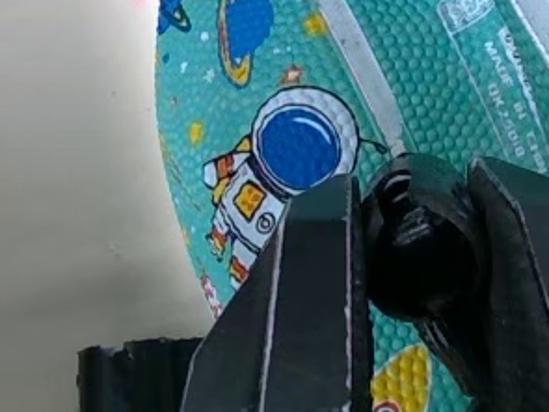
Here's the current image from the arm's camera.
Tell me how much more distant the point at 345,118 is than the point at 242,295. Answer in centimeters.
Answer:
About 5.1 centimeters
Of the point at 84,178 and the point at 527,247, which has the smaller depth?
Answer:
The point at 527,247
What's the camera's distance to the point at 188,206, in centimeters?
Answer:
About 14.8 centimeters
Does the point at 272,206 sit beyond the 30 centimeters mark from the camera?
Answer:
No
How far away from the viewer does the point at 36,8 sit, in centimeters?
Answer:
About 25.0 centimeters
